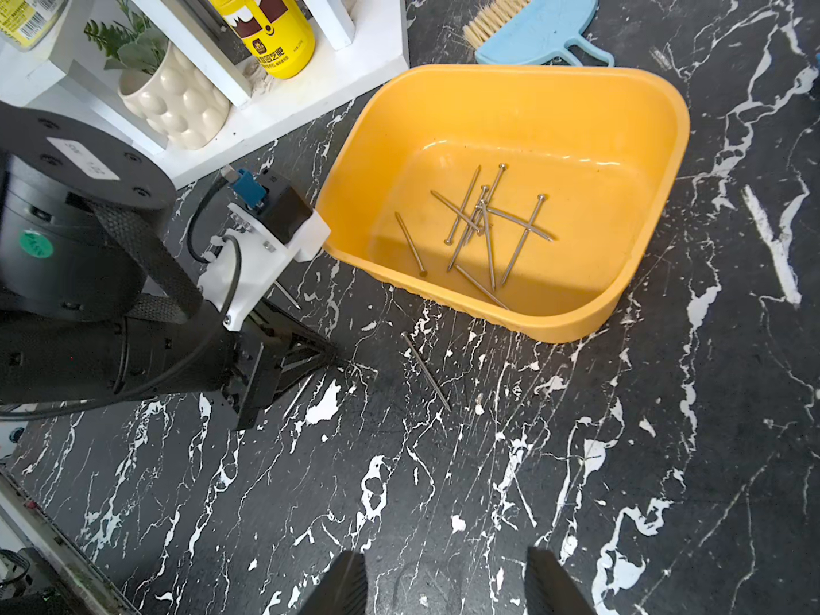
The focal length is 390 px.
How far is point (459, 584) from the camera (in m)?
0.252
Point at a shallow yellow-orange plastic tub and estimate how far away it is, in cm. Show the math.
Position in the image: (586, 130)
Edges: (452, 307), (542, 66)
Span in pixels = sqrt((542 - 452)**2 + (307 - 66)**2) = 257 px
Real span ~ 16.9 cm
Depth = focal length * real span / span in pixels = 390 * 16.9 / 257 = 25.6 cm
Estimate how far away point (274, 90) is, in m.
0.485
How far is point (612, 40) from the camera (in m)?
0.329
